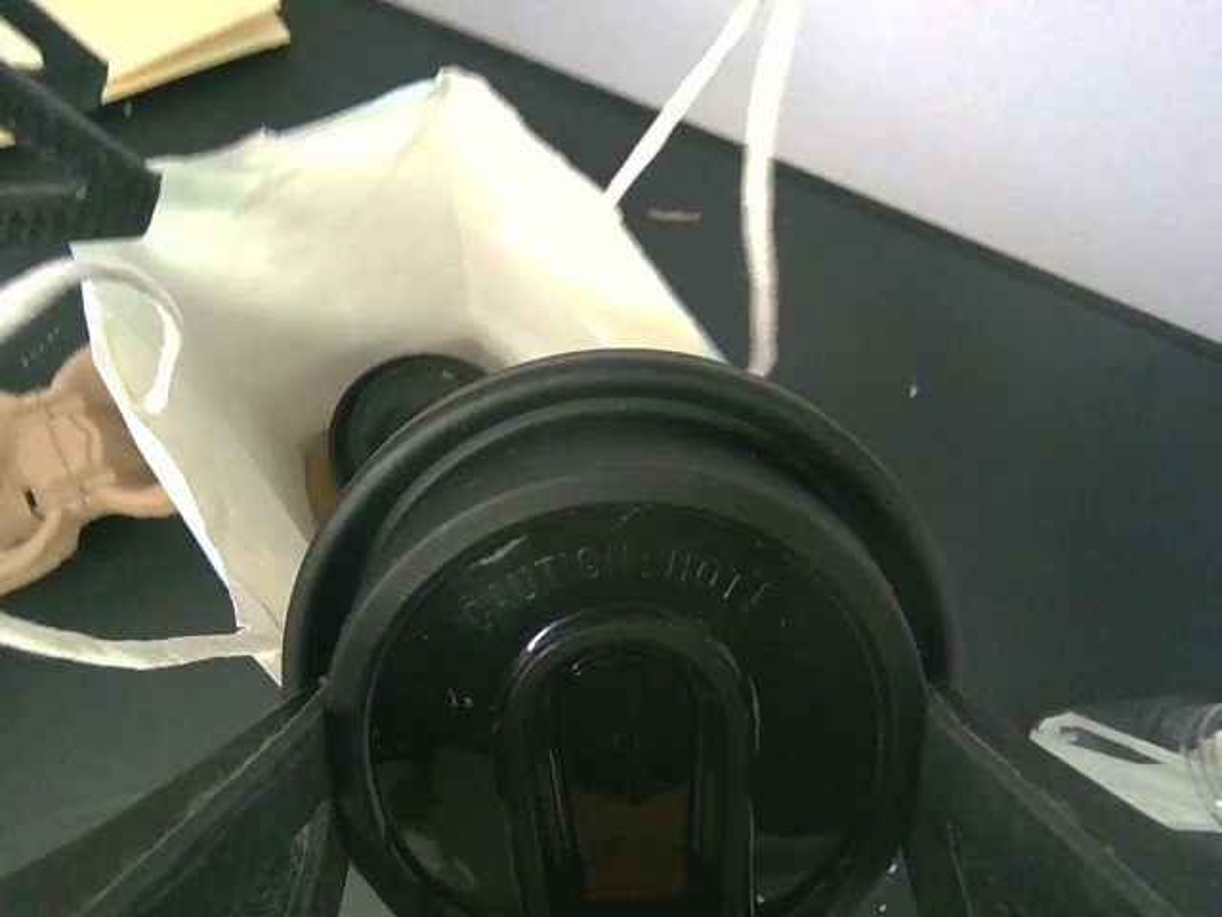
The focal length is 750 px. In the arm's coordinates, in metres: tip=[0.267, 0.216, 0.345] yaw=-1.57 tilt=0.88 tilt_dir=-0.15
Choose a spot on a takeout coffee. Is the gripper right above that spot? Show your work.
Takeout coffee: at (621, 669)
Going straight down, the gripper lands at: (625, 721)
Error right in the image: about -0.002 m
Error up in the image: about 0.005 m
Image right, in the arm's axes = (cos(yaw), sin(yaw)) = (cos(-1.57), sin(-1.57)) = (0.001, -1.000)
Image up, in the arm's axes = (-sin(yaw), cos(yaw)) = (1.000, 0.001)
Move = error right * image right + error up * image up = -0.002 * (0.001, -1.000) + 0.005 * (1.000, 0.001) = (0.005, 0.002) m
Target = tip + move = (0.267, 0.216) + (0.005, 0.002) = (0.272, 0.218) m
Distance to move = sqrt(0.005^2 + 0.002^2) = 0.005 m
Lined up (within 0.02 m)? 0.005 < 0.02, so yes
